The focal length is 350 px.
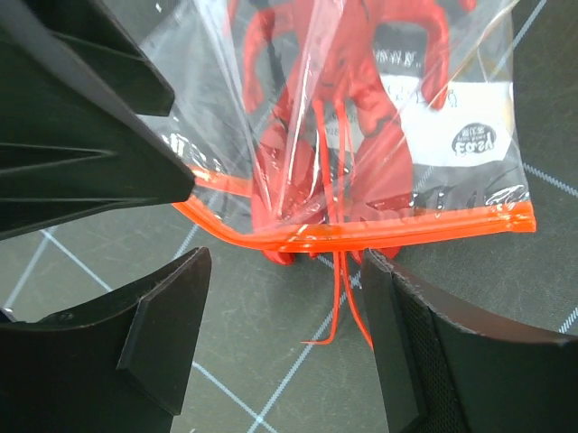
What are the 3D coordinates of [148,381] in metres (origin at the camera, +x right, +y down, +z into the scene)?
(-0.035, 0.041, 0.088)

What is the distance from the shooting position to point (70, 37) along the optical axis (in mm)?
118

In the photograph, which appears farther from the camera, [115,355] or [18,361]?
[115,355]

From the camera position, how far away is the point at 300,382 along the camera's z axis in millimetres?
219

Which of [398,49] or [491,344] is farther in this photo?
[398,49]

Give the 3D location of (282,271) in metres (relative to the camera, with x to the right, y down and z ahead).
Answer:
(-0.005, 0.035, 0.227)

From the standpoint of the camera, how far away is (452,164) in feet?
0.665

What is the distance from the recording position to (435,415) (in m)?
0.077

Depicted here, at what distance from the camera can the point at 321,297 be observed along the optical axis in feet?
0.720

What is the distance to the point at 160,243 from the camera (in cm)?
25.1

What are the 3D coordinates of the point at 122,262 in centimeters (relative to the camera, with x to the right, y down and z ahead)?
(-12.3, 3.4, 25.7)

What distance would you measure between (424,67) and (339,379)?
0.194 metres

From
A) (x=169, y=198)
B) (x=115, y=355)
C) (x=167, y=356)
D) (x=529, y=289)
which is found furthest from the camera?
(x=529, y=289)

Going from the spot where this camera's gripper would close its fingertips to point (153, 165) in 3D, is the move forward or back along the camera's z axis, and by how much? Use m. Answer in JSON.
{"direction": "back", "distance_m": 0.042}

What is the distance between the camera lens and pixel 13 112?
7.5 cm

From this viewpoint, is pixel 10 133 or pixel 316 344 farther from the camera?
pixel 316 344

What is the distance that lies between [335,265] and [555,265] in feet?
0.391

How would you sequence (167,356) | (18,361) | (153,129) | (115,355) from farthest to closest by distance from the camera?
(153,129) → (167,356) → (115,355) → (18,361)

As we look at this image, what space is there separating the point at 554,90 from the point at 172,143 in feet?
0.779

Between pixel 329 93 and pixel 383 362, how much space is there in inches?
5.89

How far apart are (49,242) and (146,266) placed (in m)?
0.091

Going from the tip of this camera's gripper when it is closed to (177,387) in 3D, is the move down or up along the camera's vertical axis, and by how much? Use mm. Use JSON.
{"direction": "down", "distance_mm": 36}

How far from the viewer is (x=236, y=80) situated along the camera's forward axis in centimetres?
23.8

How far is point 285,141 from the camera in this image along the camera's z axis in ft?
0.718

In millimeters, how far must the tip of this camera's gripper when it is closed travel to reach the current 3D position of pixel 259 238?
28

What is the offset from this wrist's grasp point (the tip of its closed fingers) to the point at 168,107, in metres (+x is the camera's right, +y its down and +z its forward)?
(-0.051, -0.066, 0.005)

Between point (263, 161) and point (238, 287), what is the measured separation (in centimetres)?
8.4
